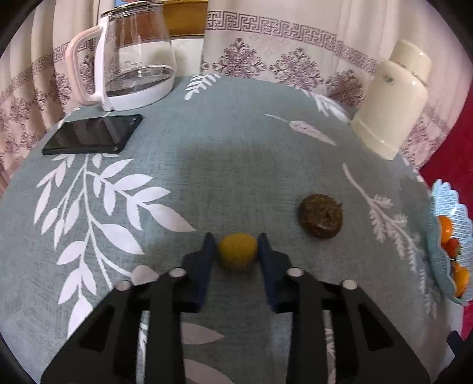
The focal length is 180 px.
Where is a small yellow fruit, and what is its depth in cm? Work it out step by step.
Location: (237, 251)
Endpoints: (237, 232), (237, 271)
Apparent size = 271 - 232 = 39 px
Real size ≈ 2.5 cm
Distance from the camera = focal length × real size / apparent size = 180 × 2.5 / 39 = 11.5 cm
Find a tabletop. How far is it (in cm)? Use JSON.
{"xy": [236, 177], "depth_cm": 16.9}
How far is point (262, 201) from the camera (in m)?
0.16
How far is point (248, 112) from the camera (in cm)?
25.0
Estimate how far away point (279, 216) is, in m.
0.15
